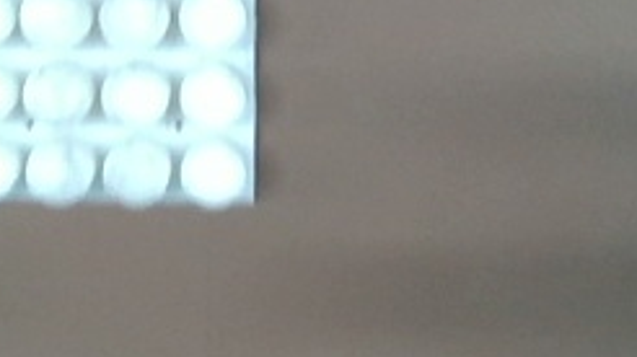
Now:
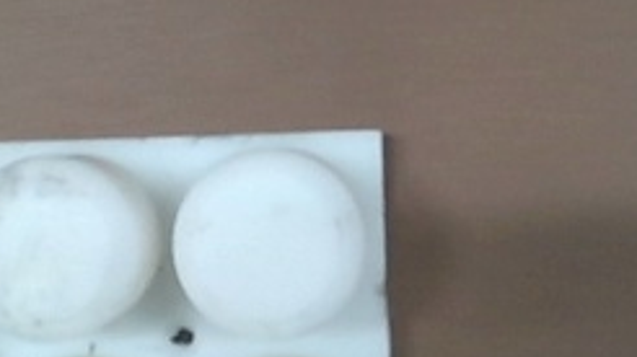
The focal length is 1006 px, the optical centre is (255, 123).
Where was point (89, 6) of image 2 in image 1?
out of view
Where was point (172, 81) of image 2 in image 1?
out of view
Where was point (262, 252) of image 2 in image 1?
out of view
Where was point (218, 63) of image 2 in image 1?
out of view
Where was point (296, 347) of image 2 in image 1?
out of view
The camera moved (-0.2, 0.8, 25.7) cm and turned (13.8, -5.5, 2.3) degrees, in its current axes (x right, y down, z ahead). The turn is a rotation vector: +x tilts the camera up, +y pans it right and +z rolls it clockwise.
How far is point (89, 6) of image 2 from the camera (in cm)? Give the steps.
Same point in image 1: out of view, so can't triangulate
Estimated depth ≈ 17.0 cm
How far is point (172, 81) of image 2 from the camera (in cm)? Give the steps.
Same point in image 1: out of view, so can't triangulate
Estimated depth ≈ 16.8 cm
